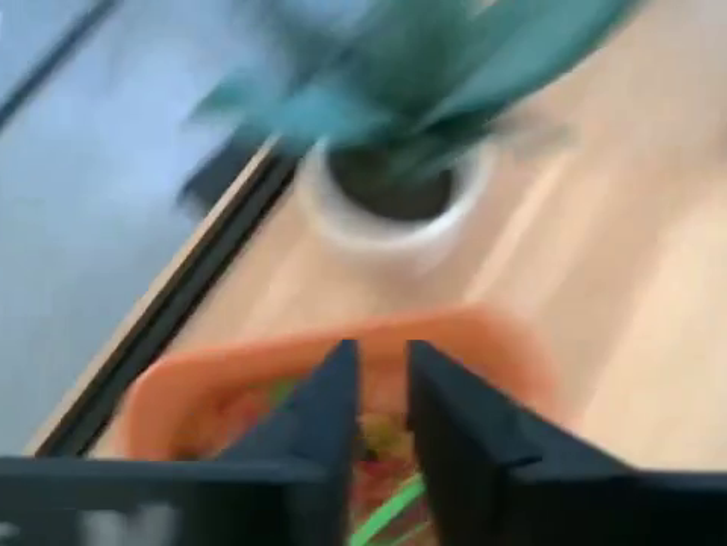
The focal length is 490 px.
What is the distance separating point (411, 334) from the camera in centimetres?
24.3

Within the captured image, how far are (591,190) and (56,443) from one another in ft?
1.247

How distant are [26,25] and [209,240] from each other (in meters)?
1.303

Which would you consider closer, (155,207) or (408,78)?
(408,78)

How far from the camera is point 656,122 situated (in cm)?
35.9

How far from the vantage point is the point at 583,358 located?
0.309 meters

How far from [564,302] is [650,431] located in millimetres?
87

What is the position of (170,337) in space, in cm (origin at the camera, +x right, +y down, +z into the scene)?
(-12.6, 4.2, 31.0)

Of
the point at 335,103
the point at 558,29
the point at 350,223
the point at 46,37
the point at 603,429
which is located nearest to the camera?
the point at 558,29

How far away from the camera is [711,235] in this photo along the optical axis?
1.092 ft

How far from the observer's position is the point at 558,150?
35.2 cm

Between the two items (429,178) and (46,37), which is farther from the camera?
(46,37)

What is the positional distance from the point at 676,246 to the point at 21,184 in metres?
1.158

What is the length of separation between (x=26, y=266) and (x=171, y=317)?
83.6cm

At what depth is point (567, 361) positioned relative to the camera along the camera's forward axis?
308 mm

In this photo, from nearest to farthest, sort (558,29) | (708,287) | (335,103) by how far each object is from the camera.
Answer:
(558,29), (335,103), (708,287)

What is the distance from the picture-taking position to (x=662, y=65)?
373 millimetres

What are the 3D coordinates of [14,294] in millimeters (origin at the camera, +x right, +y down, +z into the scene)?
(-693, 44, 910)

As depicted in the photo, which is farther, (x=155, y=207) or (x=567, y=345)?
(x=155, y=207)

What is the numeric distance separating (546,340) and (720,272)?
0.393 ft

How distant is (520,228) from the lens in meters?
0.335

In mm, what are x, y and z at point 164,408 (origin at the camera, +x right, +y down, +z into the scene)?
(-100, 68, 236)

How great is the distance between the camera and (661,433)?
296mm
